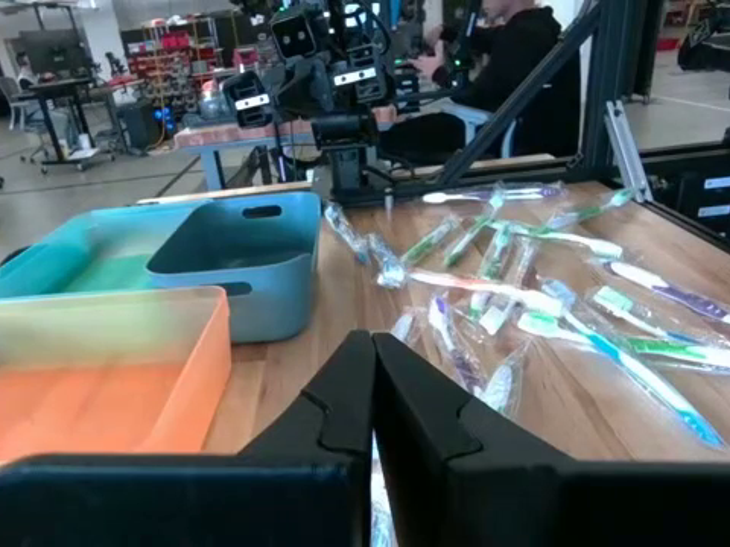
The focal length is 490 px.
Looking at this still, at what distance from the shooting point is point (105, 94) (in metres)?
4.870

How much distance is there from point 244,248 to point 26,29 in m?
5.409

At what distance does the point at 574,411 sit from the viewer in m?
0.326

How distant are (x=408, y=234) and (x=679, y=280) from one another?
287 mm

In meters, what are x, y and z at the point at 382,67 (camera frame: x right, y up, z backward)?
(0.018, 0.221, -0.532)

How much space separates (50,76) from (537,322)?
18.128 ft

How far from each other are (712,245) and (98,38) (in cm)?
548.7

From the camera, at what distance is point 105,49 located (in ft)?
15.145

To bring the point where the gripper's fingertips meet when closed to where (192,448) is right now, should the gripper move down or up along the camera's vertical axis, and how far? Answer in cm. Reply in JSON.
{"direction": "down", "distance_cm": 9.0}

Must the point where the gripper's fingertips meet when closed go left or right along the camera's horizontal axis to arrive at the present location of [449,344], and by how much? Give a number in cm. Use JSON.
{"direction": "right", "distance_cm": 6.5}

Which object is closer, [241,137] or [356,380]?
[356,380]

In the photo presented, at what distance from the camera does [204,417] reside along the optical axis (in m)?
0.328

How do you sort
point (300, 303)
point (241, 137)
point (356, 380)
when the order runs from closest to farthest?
point (356, 380) → point (300, 303) → point (241, 137)

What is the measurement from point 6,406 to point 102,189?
4.729 meters

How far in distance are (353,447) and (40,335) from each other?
0.424 meters

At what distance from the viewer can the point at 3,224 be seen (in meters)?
3.827

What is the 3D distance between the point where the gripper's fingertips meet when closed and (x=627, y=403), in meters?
0.281

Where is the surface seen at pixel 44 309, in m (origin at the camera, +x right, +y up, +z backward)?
(-0.260, -0.029, -0.378)

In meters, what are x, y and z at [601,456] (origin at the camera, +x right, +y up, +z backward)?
(0.134, -0.105, -0.290)

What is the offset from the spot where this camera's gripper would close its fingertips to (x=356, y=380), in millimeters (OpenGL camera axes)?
(-3, 3, 30)

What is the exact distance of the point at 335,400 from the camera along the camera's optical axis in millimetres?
72

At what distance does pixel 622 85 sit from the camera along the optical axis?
27.69 inches

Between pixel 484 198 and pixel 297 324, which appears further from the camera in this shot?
pixel 484 198

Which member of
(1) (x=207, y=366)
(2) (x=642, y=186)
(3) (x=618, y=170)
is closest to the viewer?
(1) (x=207, y=366)

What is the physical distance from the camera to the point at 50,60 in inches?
174.77

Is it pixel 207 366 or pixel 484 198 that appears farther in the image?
pixel 484 198

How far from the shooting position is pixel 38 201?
14.155ft
